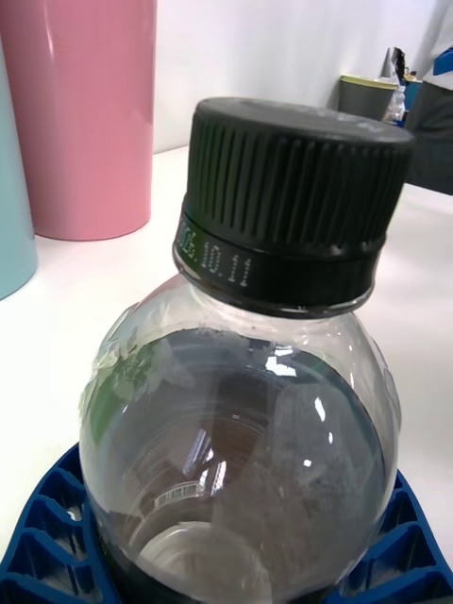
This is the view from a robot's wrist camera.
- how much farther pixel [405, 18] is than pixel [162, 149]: 113.9 centimetres.
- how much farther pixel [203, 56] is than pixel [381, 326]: 34.3 centimetres.
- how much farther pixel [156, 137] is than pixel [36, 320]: 36.9 centimetres.
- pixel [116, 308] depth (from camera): 30.4 centimetres.
